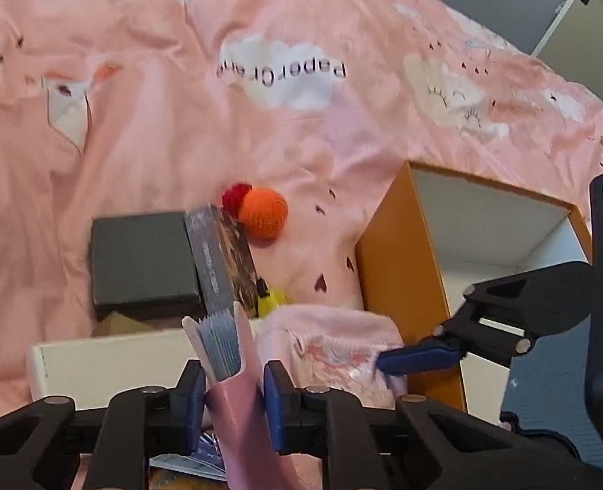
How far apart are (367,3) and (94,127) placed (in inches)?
18.02

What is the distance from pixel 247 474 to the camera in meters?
0.112

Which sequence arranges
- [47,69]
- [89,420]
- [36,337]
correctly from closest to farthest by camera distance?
1. [89,420]
2. [36,337]
3. [47,69]

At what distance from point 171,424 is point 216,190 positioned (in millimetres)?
295

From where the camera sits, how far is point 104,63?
0.389 m

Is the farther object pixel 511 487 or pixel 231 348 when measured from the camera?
pixel 231 348

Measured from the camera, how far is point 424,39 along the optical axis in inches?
26.49

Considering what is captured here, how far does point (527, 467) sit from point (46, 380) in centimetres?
19.3

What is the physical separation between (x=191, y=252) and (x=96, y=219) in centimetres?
7.3

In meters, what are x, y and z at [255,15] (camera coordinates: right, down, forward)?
(-0.051, -0.301, 0.518)

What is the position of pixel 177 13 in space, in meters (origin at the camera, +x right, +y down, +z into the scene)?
(-0.151, -0.303, 0.500)

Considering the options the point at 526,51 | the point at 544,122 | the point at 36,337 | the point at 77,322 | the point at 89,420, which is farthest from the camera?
the point at 526,51

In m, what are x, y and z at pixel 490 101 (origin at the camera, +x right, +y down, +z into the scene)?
(0.338, -0.251, 0.698)

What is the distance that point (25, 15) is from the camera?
0.384 meters

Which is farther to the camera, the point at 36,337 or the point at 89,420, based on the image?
the point at 36,337

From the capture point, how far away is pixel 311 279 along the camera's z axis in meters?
0.349

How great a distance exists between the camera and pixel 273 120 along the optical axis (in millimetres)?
484

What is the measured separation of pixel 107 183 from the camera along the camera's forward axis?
328mm

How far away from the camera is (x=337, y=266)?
1.204ft

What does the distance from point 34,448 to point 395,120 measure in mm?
498

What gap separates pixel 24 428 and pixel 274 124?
1.461 feet

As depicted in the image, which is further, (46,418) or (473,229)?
(473,229)

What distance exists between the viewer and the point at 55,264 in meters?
0.277
